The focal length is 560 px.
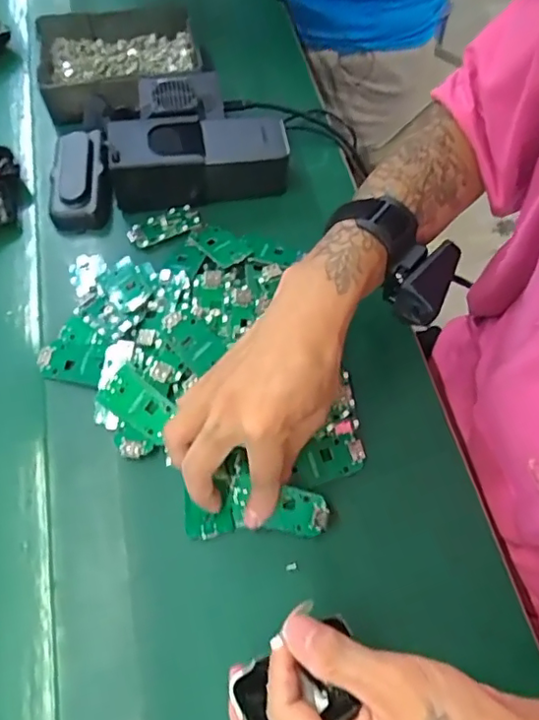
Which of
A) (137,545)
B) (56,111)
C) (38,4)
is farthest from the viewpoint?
(38,4)

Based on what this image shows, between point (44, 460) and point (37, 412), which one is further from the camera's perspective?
point (37, 412)

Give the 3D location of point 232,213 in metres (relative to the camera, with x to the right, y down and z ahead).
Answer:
(-0.035, -0.139, 0.532)

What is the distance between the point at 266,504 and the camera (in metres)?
0.368

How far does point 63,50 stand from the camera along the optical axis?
588mm

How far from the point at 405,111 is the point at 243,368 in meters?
0.711

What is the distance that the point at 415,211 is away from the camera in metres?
0.393

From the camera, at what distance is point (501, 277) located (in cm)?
42.3

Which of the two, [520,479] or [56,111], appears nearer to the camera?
[520,479]

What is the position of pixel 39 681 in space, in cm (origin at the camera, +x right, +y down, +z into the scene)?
(-14.3, 19.9, 35.7)

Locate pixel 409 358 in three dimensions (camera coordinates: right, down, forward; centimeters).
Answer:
(12.1, -0.2, 49.0)

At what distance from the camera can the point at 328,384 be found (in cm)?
35.4

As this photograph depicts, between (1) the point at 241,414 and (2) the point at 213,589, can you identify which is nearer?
(1) the point at 241,414

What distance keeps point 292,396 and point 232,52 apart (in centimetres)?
59.4

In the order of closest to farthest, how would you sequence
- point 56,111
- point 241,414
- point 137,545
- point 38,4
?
point 241,414, point 137,545, point 56,111, point 38,4

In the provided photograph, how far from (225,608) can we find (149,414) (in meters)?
0.144

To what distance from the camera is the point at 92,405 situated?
1.397ft

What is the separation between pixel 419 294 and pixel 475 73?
0.164m

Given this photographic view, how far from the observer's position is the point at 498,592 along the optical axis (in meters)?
0.406

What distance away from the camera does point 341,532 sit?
409 millimetres

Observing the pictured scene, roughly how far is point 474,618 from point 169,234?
1.262 feet

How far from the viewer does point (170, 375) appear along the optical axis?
1.379 ft
